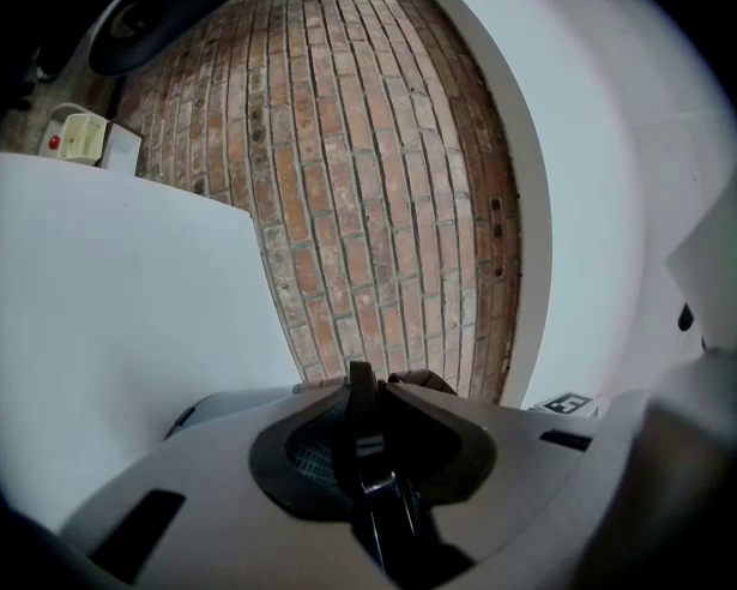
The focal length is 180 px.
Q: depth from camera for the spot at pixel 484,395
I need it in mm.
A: It's about 589mm away.
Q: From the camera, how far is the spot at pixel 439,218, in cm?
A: Looks like 40.3cm.
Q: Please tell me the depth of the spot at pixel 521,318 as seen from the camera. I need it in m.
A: Looks like 0.455m.
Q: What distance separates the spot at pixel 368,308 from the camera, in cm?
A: Roughly 43.4cm from the viewpoint.
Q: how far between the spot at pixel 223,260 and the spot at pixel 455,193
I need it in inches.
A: Around 20.2in.
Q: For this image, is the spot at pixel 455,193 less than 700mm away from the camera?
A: yes
